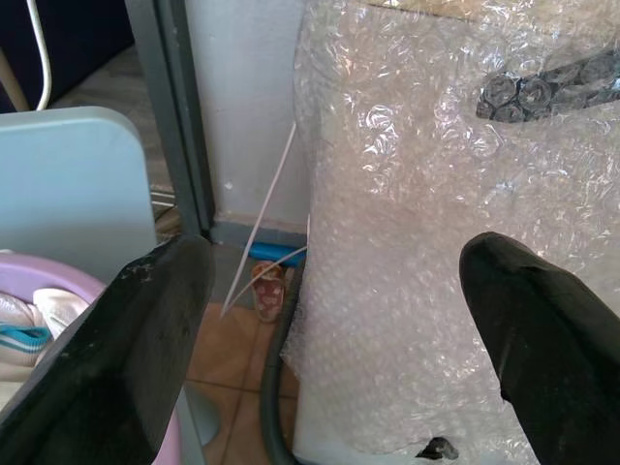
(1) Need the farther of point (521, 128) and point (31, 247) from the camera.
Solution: point (31, 247)
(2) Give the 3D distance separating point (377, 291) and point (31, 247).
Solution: 29.8 cm
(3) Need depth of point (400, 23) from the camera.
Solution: 14.0 cm
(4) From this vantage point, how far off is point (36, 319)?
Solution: 25.8 cm
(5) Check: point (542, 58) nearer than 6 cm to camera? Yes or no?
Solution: no
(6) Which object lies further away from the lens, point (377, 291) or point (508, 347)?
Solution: point (377, 291)
